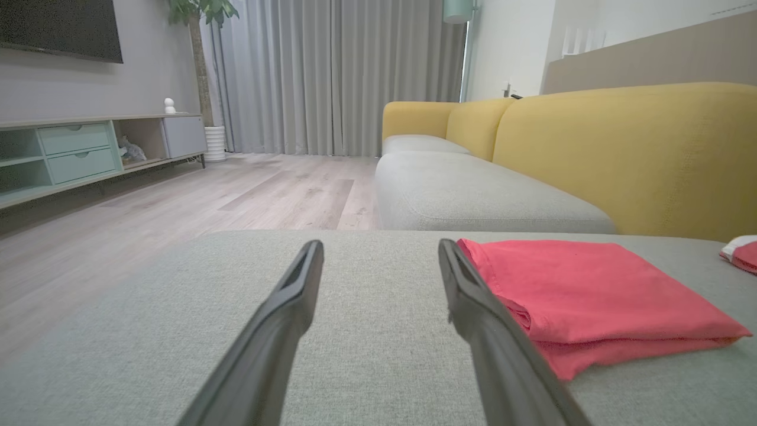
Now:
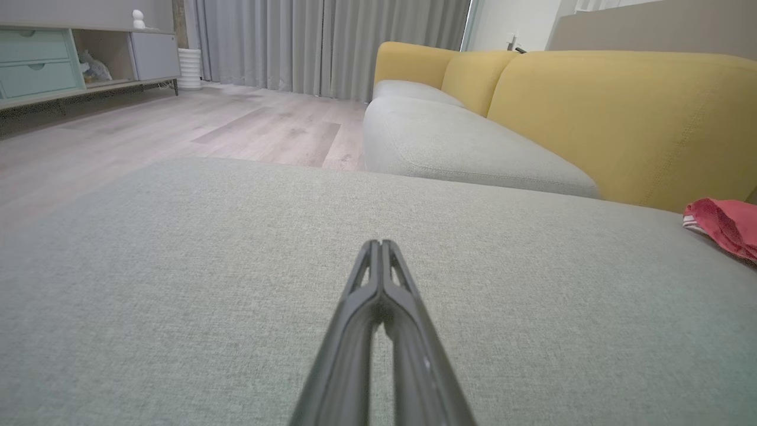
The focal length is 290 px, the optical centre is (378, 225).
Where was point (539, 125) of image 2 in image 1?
[544, 164]
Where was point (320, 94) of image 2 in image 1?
[334, 154]
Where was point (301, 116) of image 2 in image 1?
[317, 176]
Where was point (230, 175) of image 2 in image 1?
[257, 247]
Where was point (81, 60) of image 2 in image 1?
[120, 145]
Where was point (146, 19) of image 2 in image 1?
[176, 105]
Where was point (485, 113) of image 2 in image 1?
[490, 158]
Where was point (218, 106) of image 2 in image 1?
[241, 174]
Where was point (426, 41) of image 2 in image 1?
[427, 96]
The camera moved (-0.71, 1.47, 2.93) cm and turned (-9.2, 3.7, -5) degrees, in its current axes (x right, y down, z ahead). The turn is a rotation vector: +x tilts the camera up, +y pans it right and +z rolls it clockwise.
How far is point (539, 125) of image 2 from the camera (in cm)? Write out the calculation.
In image 1: (544, 164)
Lens distortion: small
Without the rotation = (544, 164) rotated by (9.2, -3.7, 5) degrees = (533, 131)
Shift in x = 533 - 539 = -6 px, too small to triangulate
Estimated depth ≈ 109.2 cm
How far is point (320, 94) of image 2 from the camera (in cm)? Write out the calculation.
In image 1: (334, 154)
Lens distortion: small
Without the rotation = (334, 154) rotated by (9.2, -3.7, 5) degrees = (321, 96)
Shift in y = 96 - 94 = 2 px, too small to triangulate
Estimated depth ≈ 344.4 cm
